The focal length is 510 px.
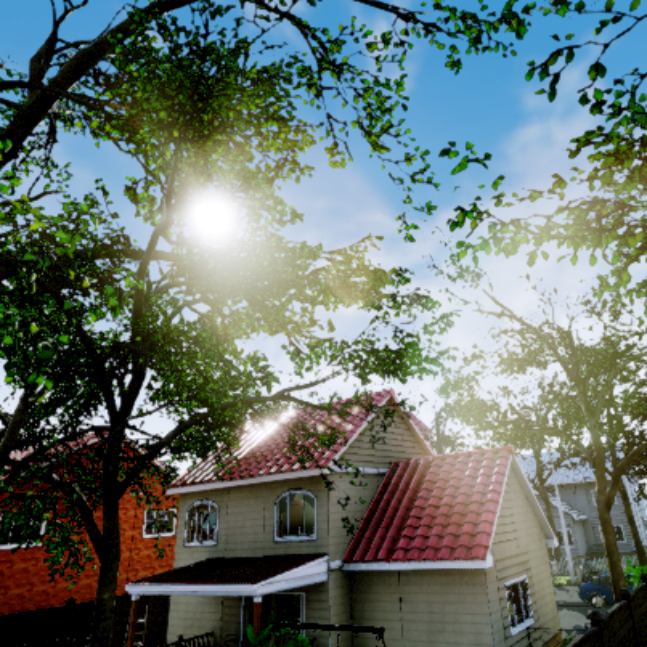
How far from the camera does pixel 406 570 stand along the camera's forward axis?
1682 cm

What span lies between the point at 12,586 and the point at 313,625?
19.3 m

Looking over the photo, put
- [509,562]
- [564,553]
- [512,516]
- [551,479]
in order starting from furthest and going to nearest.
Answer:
[551,479]
[564,553]
[512,516]
[509,562]

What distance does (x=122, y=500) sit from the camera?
30.1m

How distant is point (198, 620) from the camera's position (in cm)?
2081

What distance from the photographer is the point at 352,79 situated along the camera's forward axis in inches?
594

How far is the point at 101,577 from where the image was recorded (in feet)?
42.5

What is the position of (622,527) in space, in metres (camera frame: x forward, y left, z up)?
(42.35, -25.97, -17.60)

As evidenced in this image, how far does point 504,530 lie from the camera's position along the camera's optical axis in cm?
1690

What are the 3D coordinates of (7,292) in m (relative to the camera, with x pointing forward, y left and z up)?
(10.15, 5.53, 0.60)

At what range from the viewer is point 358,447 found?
20.2m

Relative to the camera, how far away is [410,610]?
1644 cm

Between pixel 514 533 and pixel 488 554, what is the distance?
10.0 feet

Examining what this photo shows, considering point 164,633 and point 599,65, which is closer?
point 599,65

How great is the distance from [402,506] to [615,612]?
8283mm

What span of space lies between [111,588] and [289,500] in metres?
7.62

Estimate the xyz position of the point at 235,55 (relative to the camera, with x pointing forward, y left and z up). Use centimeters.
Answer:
(846, 139, 443)

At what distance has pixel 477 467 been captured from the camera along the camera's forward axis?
60.3ft

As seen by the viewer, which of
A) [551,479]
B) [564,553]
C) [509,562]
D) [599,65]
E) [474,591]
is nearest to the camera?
[599,65]

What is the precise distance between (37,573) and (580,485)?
135ft

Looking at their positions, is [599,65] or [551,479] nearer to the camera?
[599,65]

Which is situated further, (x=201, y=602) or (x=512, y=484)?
(x=201, y=602)

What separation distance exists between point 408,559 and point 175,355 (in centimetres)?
976
